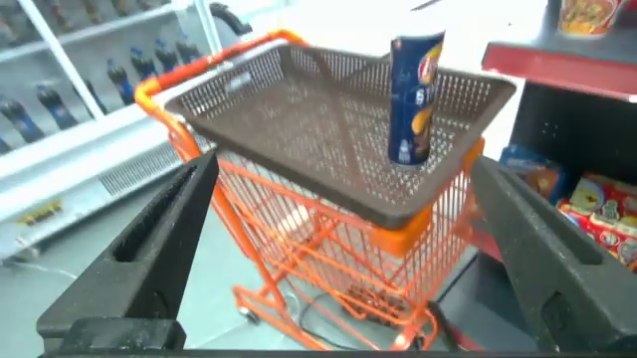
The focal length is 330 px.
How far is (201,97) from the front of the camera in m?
0.669

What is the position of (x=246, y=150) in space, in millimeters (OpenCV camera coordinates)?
(-105, -48, 477)

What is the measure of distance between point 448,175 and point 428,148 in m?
0.115

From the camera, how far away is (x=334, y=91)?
72.2cm

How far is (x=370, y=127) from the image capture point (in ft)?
1.991

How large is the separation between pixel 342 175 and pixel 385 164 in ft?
0.236

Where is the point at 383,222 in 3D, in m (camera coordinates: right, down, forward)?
(0.069, 0.041, 0.341)

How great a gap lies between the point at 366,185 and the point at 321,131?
17.3cm

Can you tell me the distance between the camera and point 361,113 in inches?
25.44

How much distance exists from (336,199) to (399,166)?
0.534ft

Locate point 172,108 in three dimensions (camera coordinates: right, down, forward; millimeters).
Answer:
(-261, -134, 582)

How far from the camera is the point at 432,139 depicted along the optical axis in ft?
1.814

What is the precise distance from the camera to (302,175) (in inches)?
16.29

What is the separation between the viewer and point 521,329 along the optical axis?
3.065 ft

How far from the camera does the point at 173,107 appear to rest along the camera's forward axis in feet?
1.908

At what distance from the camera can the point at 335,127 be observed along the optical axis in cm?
61.9
